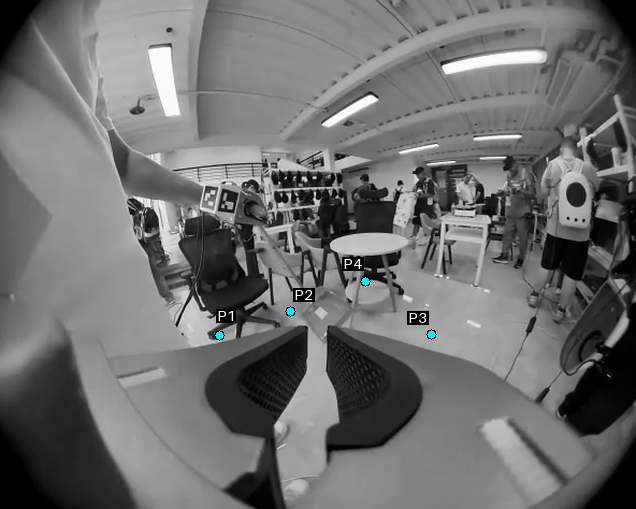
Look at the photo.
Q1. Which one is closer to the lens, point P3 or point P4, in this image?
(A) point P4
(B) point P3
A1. (B) point P3

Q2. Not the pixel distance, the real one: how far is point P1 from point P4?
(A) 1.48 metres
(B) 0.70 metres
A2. (A) 1.48 metres

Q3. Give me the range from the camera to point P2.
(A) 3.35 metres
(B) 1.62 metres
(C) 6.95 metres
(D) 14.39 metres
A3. (B) 1.62 metres

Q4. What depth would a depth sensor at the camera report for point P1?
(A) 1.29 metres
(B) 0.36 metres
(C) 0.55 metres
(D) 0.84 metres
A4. (A) 1.29 metres

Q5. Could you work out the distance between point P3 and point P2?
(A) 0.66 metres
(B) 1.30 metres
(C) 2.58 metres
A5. (B) 1.30 metres

